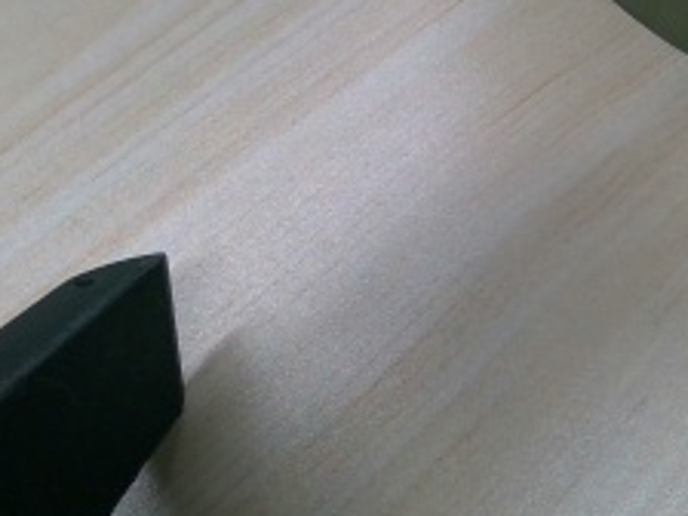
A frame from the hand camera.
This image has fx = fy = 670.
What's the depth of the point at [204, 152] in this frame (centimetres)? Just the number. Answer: 12.1
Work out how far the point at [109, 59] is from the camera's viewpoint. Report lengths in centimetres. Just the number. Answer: 13.3
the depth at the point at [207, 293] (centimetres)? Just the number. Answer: 11.0
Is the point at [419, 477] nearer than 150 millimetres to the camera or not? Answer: Yes.
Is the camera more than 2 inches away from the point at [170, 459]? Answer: Yes.
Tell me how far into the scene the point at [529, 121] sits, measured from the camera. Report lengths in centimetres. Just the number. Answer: 11.6
